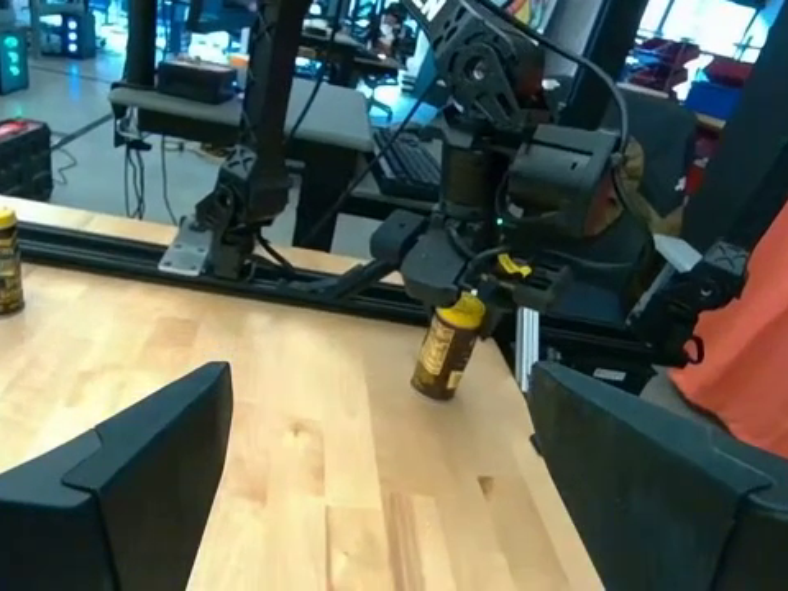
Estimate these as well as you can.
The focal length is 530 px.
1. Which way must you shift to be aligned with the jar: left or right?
right
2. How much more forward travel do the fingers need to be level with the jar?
392 mm
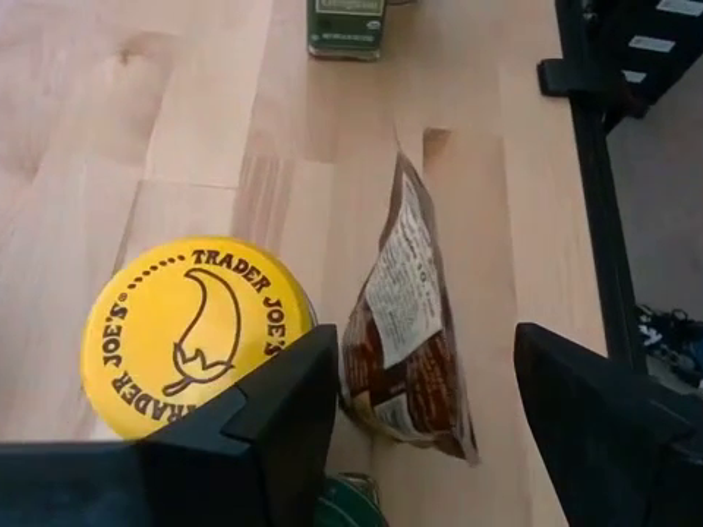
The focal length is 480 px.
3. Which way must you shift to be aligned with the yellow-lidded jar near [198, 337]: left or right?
left
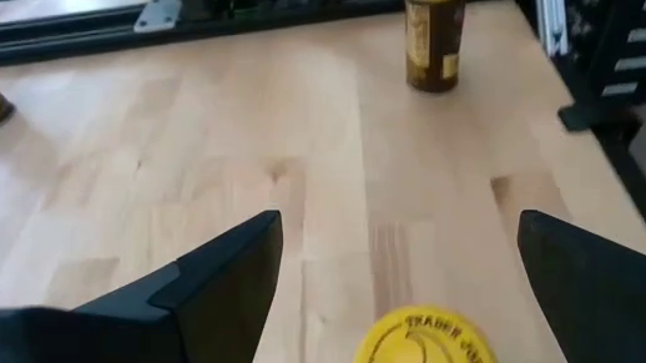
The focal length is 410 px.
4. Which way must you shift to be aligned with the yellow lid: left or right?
right
